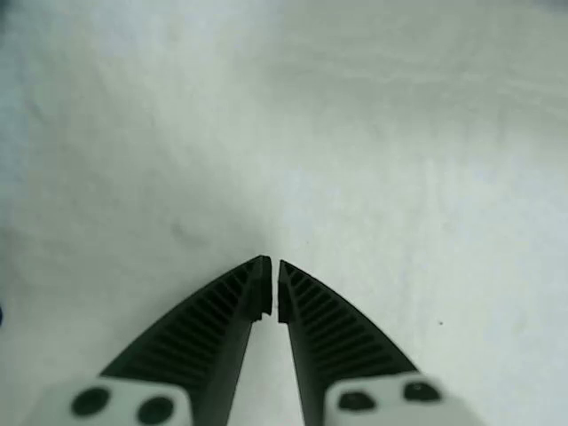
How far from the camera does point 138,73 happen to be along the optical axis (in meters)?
0.124

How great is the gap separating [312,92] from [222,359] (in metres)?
0.084

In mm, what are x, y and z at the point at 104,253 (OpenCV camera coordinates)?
(-59, 13, 126)

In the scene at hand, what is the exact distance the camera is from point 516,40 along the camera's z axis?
0.132 metres

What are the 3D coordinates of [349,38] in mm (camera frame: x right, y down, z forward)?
(18, -56, 128)

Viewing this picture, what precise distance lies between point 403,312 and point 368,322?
4.3cm

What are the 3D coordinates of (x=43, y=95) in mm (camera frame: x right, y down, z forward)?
(-76, -36, 122)

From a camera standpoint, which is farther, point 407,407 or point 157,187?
point 157,187

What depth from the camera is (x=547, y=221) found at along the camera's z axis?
0.449 ft

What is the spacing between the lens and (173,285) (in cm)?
12.8

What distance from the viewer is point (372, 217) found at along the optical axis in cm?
13.2

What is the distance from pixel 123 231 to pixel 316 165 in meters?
0.064

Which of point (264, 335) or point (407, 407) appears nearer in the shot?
point (407, 407)

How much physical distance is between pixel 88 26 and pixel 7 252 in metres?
0.074

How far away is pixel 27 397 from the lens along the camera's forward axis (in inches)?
5.01

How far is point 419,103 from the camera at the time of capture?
0.131 m

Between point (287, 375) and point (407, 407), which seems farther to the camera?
point (287, 375)

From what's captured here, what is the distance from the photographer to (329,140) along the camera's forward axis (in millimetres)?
129

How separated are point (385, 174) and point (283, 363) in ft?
0.233

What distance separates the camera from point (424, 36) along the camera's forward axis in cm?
13.0
